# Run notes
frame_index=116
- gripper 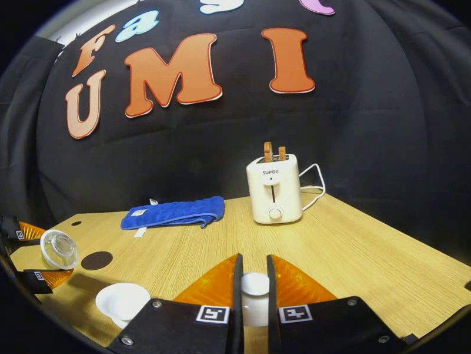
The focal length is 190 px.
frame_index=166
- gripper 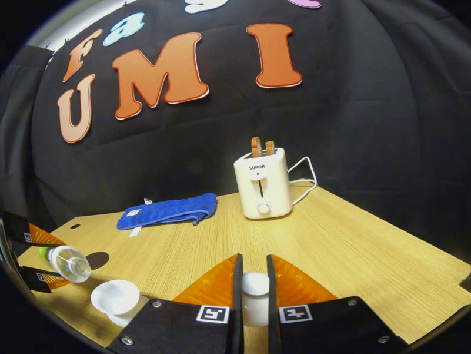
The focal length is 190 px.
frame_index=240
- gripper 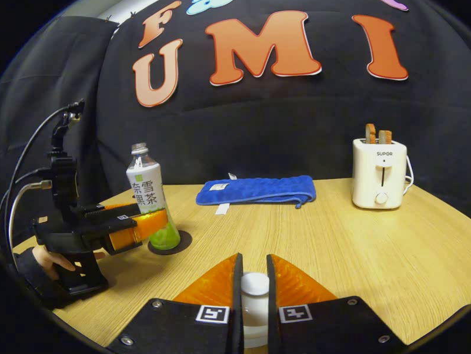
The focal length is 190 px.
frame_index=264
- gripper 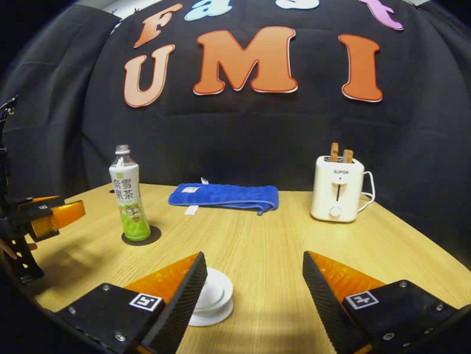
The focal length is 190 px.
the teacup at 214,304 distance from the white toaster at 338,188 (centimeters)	38.3
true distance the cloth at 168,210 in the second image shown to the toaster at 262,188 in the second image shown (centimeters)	31.7
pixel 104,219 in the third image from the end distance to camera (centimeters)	65.1
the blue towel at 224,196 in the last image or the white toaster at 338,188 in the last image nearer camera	white toaster
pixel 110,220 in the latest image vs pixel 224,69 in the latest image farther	pixel 224,69 in the latest image
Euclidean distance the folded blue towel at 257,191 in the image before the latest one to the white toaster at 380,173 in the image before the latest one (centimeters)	33.2
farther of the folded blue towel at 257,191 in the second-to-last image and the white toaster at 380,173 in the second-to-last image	folded blue towel
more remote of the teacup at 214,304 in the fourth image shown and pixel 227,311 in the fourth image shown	pixel 227,311 in the fourth image shown
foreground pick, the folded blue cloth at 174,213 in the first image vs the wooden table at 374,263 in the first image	wooden table
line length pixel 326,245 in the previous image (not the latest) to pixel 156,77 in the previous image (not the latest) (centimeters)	86.6
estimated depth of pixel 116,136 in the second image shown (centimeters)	62.0
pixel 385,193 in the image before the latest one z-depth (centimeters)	31.3
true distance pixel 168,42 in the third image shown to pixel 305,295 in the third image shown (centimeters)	92.9
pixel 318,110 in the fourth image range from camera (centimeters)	56.4
